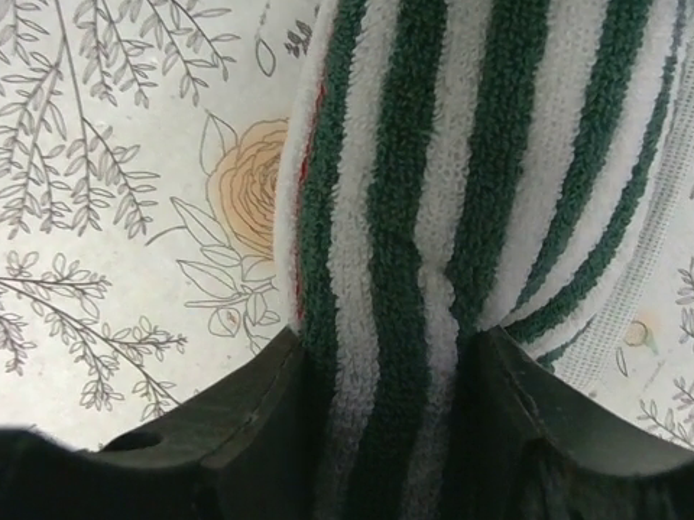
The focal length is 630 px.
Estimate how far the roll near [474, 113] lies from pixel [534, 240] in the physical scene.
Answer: 0.026 meters
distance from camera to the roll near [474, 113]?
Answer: 0.106 meters
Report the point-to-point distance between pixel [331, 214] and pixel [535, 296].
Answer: 0.044 meters
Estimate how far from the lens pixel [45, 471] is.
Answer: 0.040 meters
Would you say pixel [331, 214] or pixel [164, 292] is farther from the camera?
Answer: pixel [164, 292]
